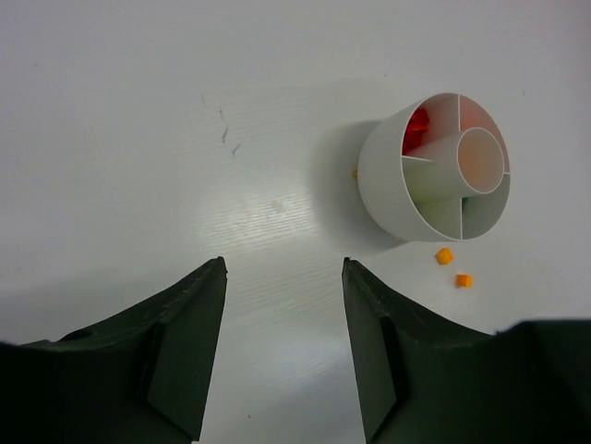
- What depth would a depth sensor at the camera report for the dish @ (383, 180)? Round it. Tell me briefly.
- Depth: 35 centimetres.
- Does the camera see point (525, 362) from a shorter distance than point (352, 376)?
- yep
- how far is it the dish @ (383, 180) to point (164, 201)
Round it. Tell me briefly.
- approx 21 centimetres
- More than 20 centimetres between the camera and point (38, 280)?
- yep
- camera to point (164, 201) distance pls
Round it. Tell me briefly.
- 33 centimetres, roughly.
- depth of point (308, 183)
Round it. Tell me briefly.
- About 39 centimetres from the camera.
